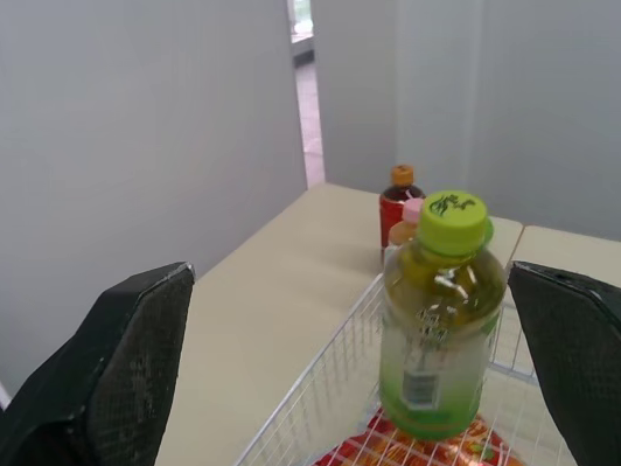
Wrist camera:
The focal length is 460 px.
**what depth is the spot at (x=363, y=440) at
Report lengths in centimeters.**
30.2

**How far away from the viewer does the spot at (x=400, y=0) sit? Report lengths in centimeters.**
79.9

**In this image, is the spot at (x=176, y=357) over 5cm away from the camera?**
yep

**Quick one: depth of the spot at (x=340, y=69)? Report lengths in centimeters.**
88.1

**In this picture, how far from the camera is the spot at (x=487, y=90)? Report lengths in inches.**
33.4

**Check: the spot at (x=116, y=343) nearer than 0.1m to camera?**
yep

